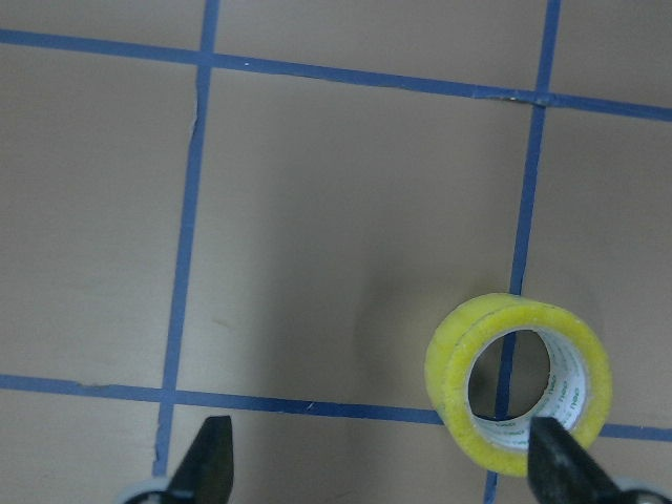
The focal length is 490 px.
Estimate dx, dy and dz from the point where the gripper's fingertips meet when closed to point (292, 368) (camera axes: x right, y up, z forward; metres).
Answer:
(-0.046, -0.025, 0.193)

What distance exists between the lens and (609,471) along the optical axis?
0.369 m

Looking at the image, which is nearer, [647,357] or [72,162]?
[72,162]

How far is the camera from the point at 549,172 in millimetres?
359

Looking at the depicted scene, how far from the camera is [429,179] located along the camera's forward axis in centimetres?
35.5

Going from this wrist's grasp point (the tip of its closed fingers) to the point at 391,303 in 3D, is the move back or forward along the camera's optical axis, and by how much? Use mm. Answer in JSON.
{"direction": "forward", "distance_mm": 196}

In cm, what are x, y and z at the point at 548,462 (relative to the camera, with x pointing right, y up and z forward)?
(5.6, -5.6, 13.1)

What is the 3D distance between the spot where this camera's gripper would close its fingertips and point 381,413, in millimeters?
207

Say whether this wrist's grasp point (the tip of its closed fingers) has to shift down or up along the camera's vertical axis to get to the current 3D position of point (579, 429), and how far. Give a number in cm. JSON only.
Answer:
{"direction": "down", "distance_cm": 5.7}

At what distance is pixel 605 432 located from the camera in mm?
368

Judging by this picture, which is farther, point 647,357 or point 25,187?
point 647,357

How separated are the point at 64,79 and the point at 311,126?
0.578 ft

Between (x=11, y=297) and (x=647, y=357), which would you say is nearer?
(x=11, y=297)

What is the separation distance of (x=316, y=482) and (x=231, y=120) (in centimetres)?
26.9

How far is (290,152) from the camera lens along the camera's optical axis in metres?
0.350

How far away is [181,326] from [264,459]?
114 millimetres

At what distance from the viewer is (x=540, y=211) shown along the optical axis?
0.360 m

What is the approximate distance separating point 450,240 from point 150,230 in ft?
0.710

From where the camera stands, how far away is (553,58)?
358 millimetres

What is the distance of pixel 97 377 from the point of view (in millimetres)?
347

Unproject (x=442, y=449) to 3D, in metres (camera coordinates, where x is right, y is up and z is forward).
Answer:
(0.077, -0.145, 0.361)

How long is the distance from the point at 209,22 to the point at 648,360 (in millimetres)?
409

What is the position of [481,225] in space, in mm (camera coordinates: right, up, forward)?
(105, 21, 358)

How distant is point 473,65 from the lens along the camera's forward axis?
1.165ft

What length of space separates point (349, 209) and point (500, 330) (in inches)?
5.21
